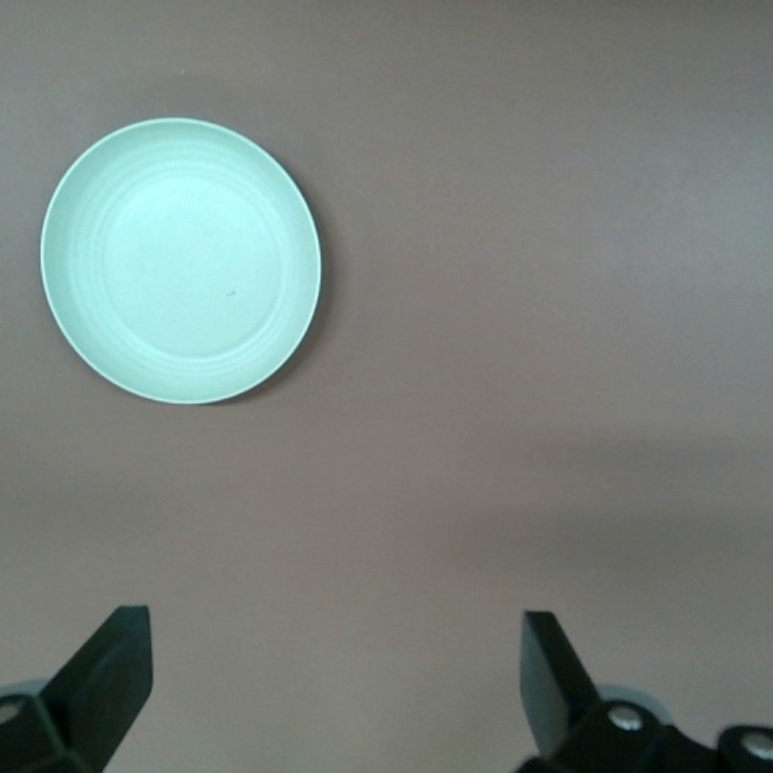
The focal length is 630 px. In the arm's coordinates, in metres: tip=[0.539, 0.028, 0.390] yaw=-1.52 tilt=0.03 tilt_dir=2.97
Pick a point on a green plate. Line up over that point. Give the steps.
Green plate: pixel (181, 261)
Spot straight below the gripper: (369, 396)
Gap right in the picture ≈ -0.155 m
Gap up in the picture ≈ 0.117 m
Picture right, in the arm's axes = (cos(yaw), sin(yaw)) = (cos(-1.52), sin(-1.52)) = (0.051, -0.999)
Picture up, in the arm's axes = (-sin(yaw), cos(yaw)) = (0.999, 0.051)
Move = gap right × picture right + gap up × picture up = -0.155 × (0.051, -0.999) + 0.117 × (0.999, 0.051) = (0.109, 0.161) m
Goal = tip + move = (0.539, 0.028) + (0.109, 0.161) = (0.648, 0.189) m
Length of the move = √(0.109² + 0.161²) = 0.194 m
Lined up before moving (within 0.02 m)? 0.194 ≥ 0.02, so no
